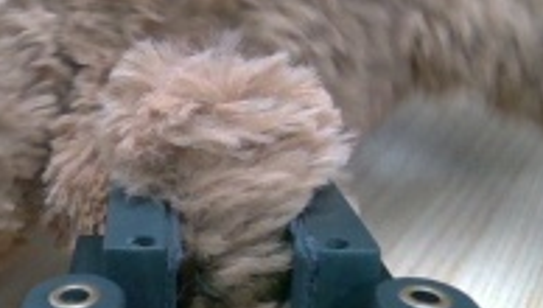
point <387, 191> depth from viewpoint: 239 mm.
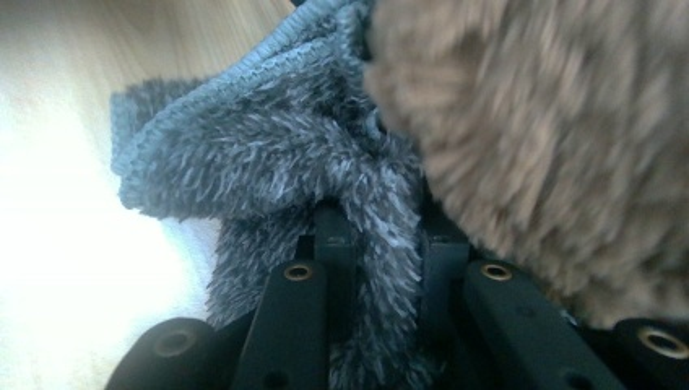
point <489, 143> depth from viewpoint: 78 mm.
